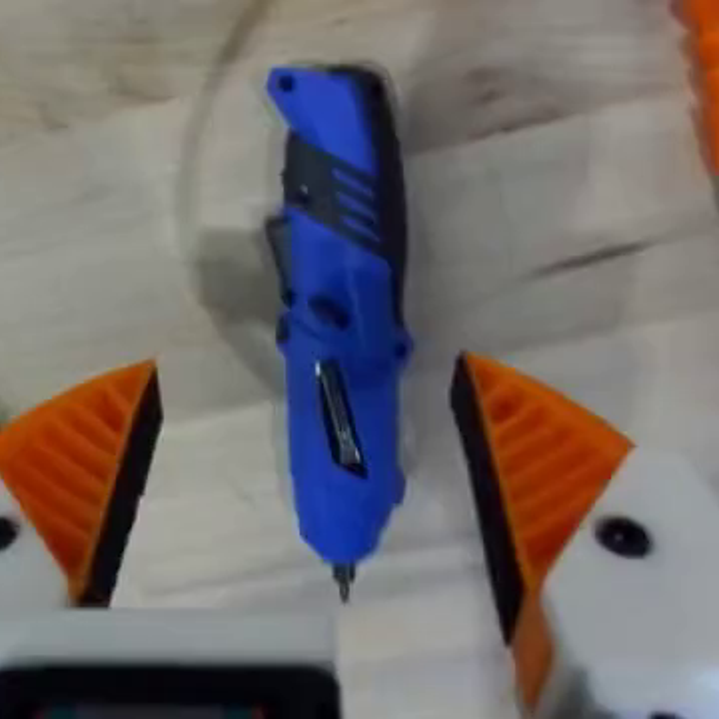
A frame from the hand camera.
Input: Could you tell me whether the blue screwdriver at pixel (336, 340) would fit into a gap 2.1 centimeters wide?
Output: No
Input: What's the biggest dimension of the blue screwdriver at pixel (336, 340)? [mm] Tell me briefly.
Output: The overall length of the blue screwdriver at pixel (336, 340) works out to 224 millimeters.
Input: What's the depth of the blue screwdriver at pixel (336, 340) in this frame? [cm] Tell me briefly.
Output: The blue screwdriver at pixel (336, 340) has a depth from the camera of 28.3 centimeters.
